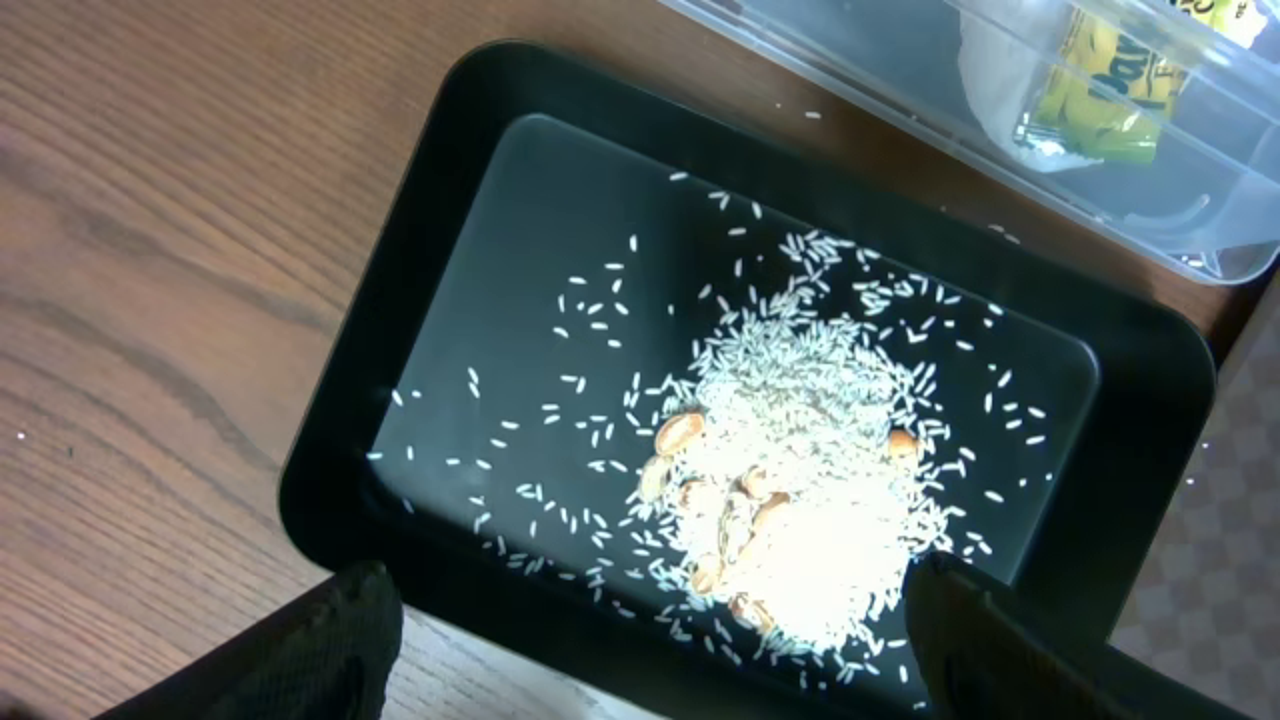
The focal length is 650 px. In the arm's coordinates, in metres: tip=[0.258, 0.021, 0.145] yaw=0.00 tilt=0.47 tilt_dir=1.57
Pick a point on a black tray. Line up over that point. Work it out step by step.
Black tray: at (553, 147)
Where the gripper would land: (641, 453)
Gap right in the picture ~ -0.035 m
Gap up in the picture ~ 0.117 m
Picture right, in the arm's axes = (cos(yaw), sin(yaw)) = (cos(0.00), sin(0.00)) = (1.000, 0.000)
Picture up, in the arm's axes = (-sin(yaw), cos(yaw)) = (0.000, 1.000)
Move = gap right * picture right + gap up * picture up = -0.035 * (1.000, 0.000) + 0.117 * (0.000, 1.000) = (-0.035, 0.117) m
Goal = tip + move = (0.258, 0.021) + (-0.035, 0.117) = (0.223, 0.138) m
Distance to move = sqrt((-0.035)**2 + 0.117**2) = 0.122 m
Lined up before the move (within 0.02 m)? 0.122 >= 0.02, so no
